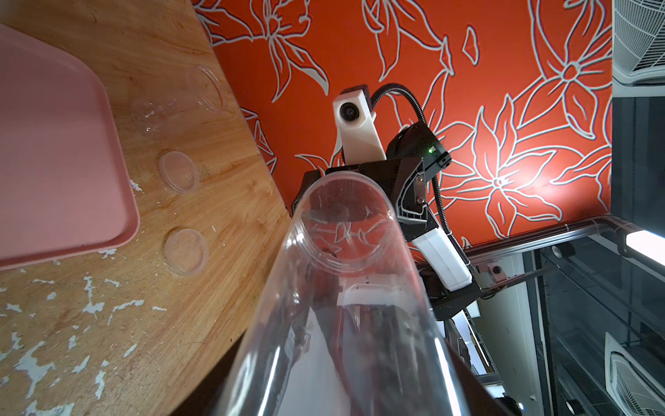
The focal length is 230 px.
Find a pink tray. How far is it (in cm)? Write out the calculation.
Position in the image: (68, 204)
Edge pixels: (69, 54), (69, 256)
Apparent size = 256 - 54 = 202 px
Physical size ≈ 22.2 cm
Distance = focal length × physical size / apparent size = 230 × 22.2 / 202 = 25.3 cm
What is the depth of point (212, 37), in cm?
66.2
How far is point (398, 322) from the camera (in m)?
0.09
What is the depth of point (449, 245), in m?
0.44
